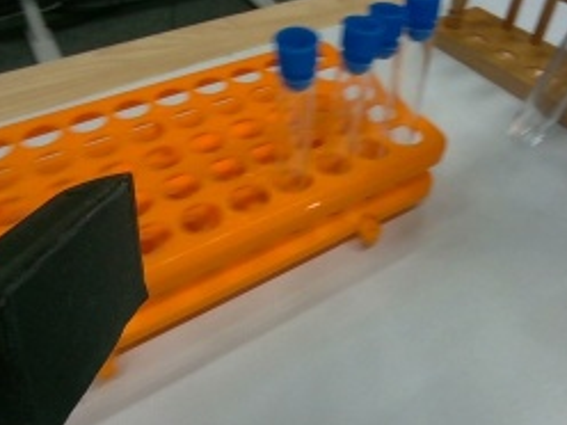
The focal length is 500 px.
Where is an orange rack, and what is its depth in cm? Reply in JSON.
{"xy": [186, 131], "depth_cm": 25.0}
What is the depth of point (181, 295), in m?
0.211
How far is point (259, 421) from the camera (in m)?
0.197
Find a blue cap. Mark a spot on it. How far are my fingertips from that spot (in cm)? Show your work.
Where the fingertips would meet: at (362, 211), depth ≈ 11.4 cm
Blue cap: at (293, 39), depth ≈ 17.5 cm
Ahead = object depth - fingertip depth = 17.5 - 11.4 = 6.1 cm
Right of the fingertips ≈ -1.9 cm
Down from the fingertips ≈ -5.6 cm
Total distance = √(ahead² + right² + down²) = √(6.1² + (-1.9)² + (-5.6)²) = 8.5 cm
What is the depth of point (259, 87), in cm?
28.2
